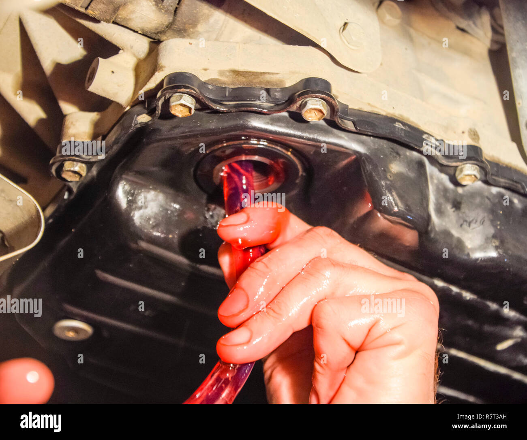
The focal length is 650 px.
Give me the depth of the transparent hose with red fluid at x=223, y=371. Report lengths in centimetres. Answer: 34.7cm.
